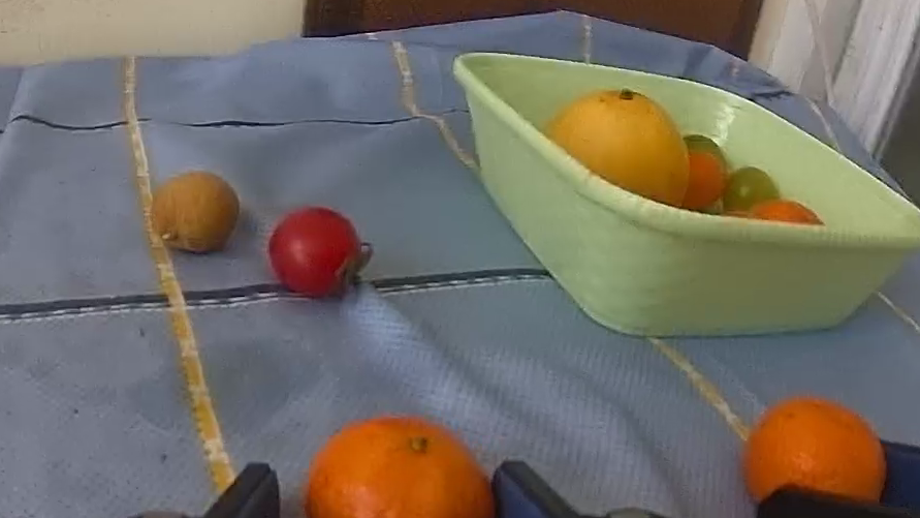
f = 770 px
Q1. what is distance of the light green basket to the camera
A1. 22.7cm

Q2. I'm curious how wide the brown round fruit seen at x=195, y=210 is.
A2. 3.0cm

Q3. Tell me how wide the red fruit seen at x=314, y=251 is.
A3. 3.0cm

